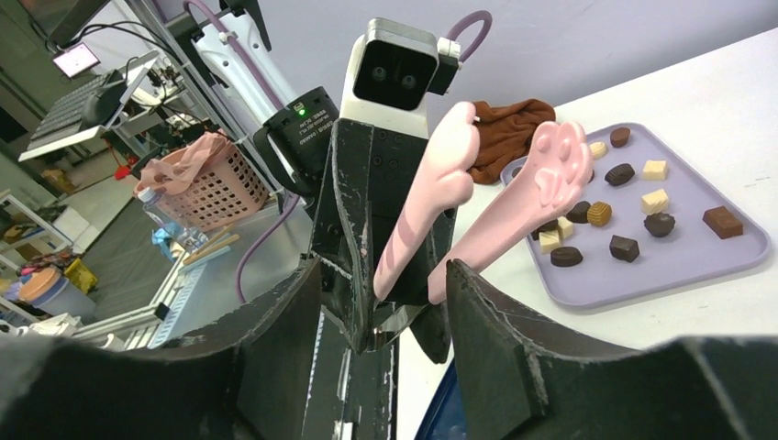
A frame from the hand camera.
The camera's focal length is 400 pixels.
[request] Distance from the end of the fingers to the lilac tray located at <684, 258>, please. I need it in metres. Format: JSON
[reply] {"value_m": 0.425}
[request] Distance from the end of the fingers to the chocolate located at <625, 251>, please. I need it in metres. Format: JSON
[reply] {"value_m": 0.396}
